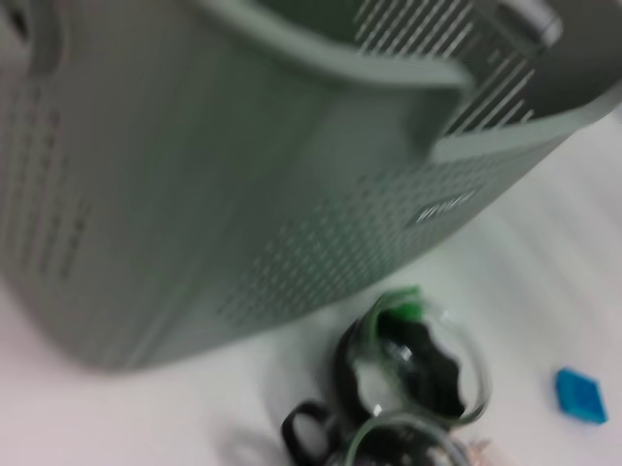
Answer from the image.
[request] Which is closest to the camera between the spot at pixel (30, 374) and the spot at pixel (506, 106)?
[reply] spot at pixel (30, 374)
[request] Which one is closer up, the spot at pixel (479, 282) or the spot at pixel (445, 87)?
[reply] spot at pixel (445, 87)
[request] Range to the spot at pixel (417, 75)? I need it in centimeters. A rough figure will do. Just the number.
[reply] 14
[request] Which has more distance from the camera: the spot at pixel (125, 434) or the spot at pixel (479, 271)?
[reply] spot at pixel (479, 271)
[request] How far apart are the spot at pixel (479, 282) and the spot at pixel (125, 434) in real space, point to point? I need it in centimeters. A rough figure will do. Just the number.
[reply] 29
